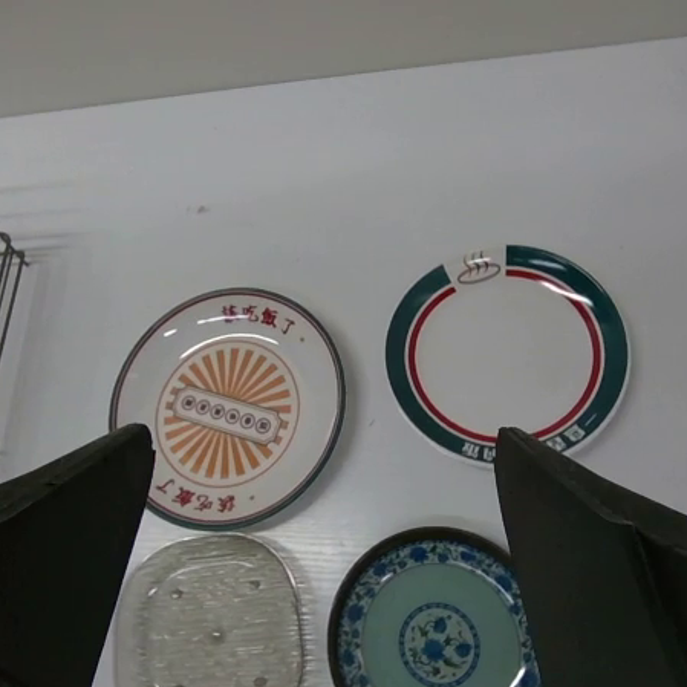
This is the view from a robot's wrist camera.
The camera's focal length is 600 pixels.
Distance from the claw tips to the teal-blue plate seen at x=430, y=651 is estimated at 31.6 centimeters.
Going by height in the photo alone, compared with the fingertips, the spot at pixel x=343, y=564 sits lower.
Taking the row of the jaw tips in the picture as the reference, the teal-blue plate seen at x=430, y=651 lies below it.
